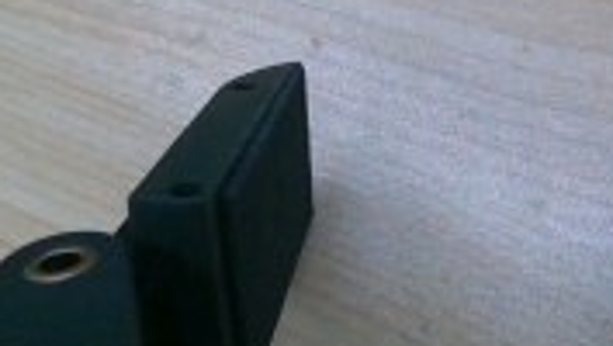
Please report the distance between the lens and the spot at pixel (375, 344). Measure in inches. Digits only. Answer: 4.0
What's the range from the camera to the spot at pixel (597, 337), in inches? Digits only. Answer: 3.8
What's the depth to the spot at pixel (600, 102), in inches? Digits only. Answer: 4.3
Estimate the distance from the camera to the spot at pixel (354, 250). Measure in inches. Digits only. Answer: 4.2
Which is closer: the spot at pixel (445, 32), the spot at pixel (254, 281)? Answer: spot at pixel (254, 281)
camera to the spot at pixel (406, 74) distance pls
Measure in inches. Digits only. Answer: 4.6
